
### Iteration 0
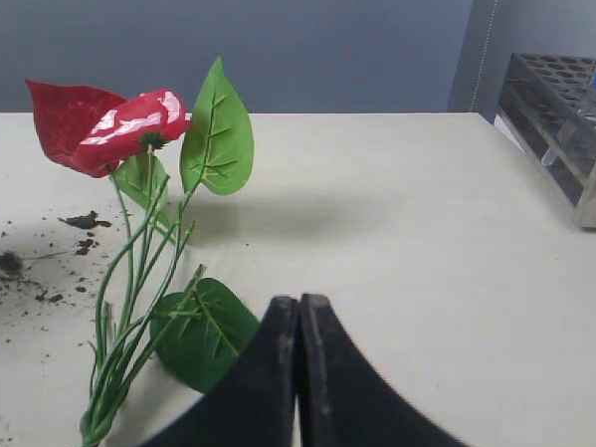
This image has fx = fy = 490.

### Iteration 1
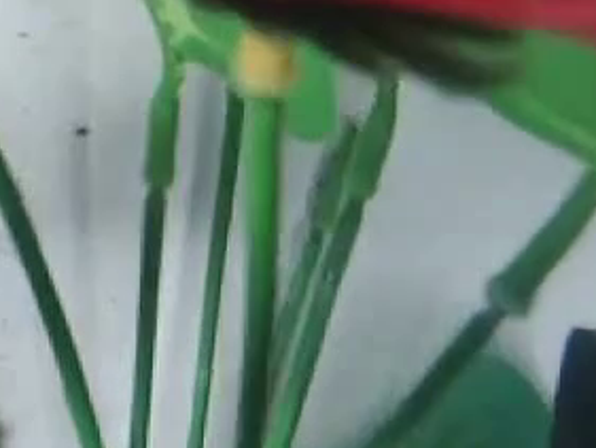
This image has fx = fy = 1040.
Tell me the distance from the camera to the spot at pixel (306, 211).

about 18.0 centimeters

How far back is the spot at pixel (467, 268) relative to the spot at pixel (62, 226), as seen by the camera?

about 2.7 centimeters

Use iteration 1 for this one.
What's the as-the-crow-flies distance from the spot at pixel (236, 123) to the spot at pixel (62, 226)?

about 3.3 centimeters

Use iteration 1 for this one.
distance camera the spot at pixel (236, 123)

about 16.9 centimeters

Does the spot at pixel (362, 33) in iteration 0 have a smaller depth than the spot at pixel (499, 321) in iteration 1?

no

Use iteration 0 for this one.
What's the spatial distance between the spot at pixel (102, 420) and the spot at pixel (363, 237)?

about 27.2 centimeters

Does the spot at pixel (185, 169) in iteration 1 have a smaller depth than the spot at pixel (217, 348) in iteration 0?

yes

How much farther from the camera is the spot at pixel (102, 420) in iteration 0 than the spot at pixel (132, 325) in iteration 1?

11.4 centimeters

